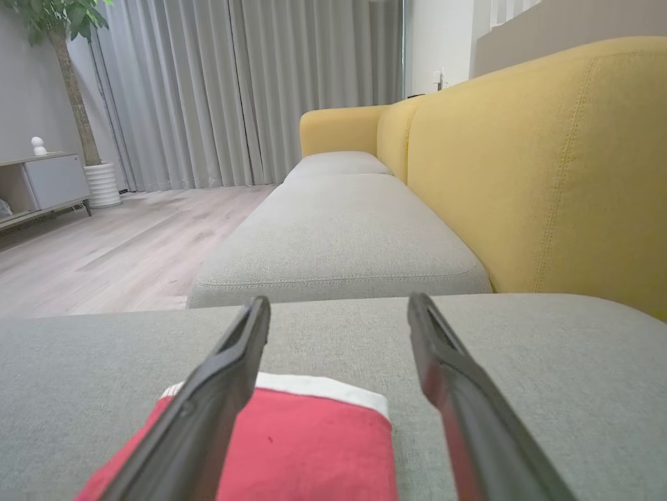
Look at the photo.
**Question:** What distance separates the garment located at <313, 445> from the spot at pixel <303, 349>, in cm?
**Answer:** 13.8 cm

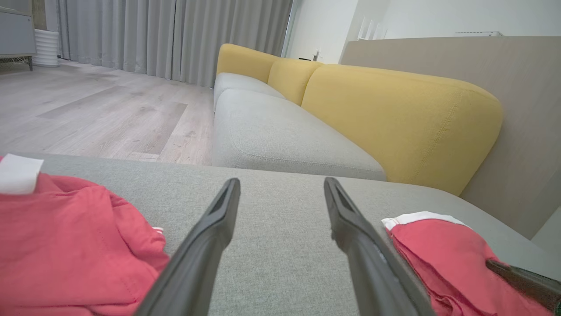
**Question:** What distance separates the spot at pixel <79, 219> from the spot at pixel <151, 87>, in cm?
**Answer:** 273.5 cm

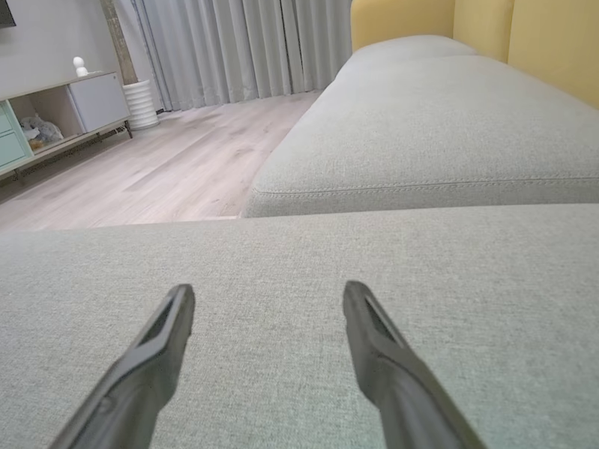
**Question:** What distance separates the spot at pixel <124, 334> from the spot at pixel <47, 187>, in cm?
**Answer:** 224.4 cm

